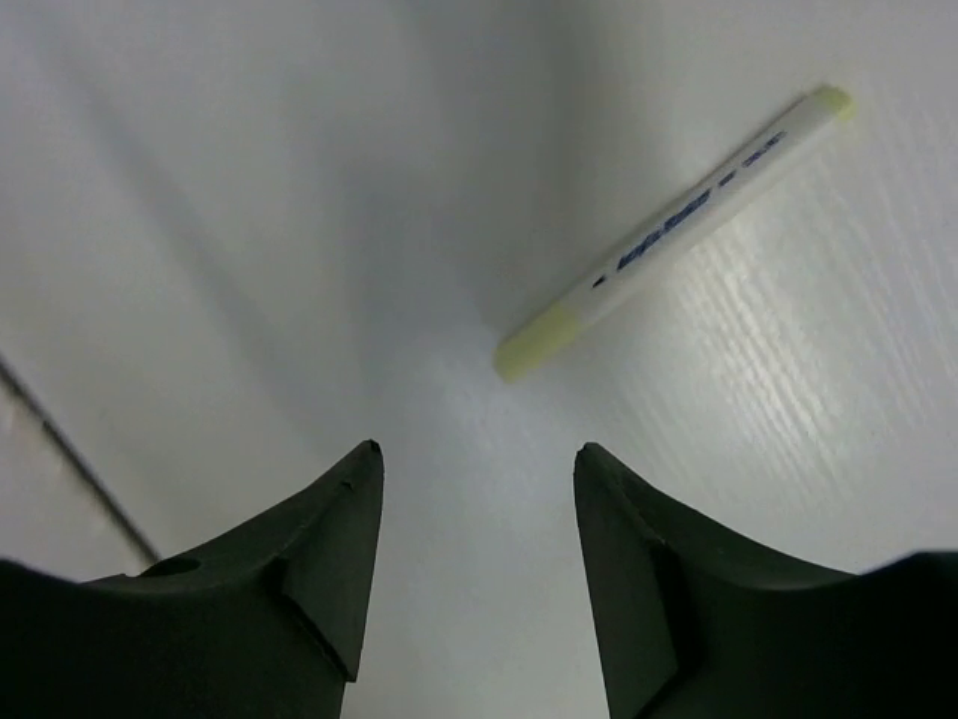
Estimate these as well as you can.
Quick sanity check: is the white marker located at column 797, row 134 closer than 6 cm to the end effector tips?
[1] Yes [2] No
[2]
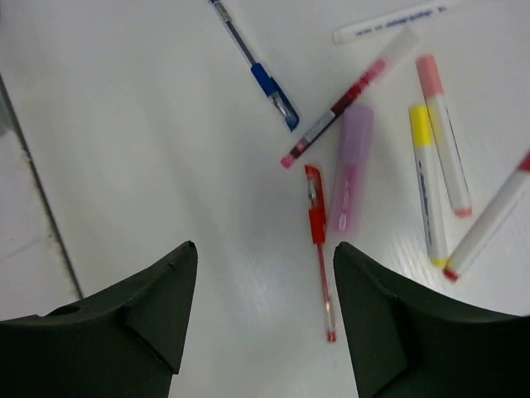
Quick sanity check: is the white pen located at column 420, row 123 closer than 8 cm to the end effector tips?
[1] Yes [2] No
[2]
